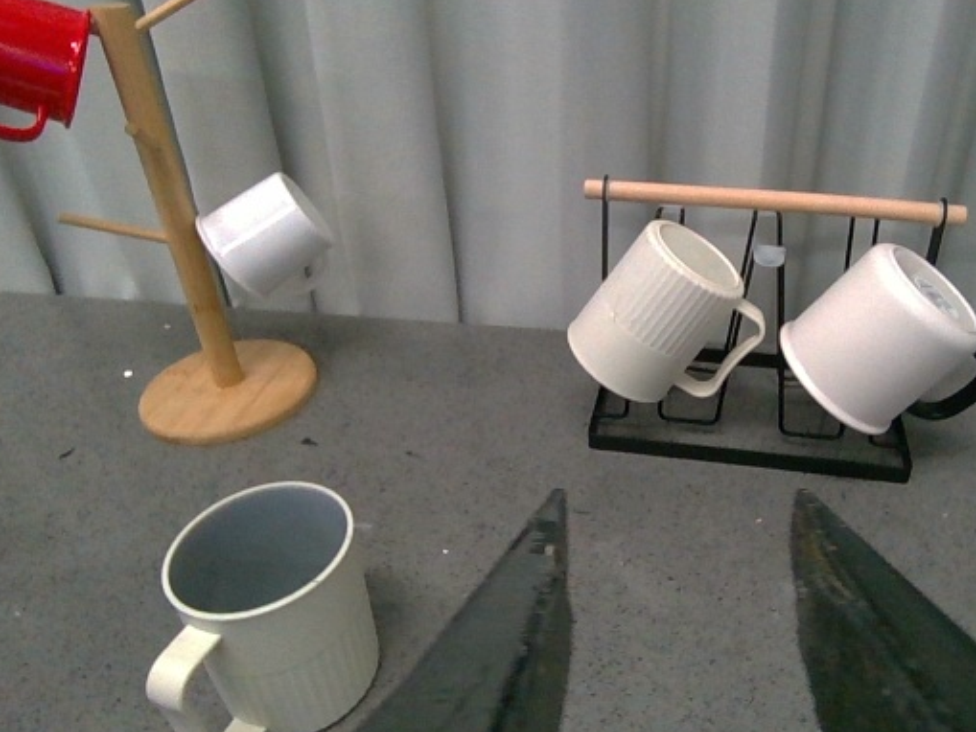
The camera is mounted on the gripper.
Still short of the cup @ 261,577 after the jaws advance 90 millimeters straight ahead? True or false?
true
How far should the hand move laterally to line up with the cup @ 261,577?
7.2 inches left
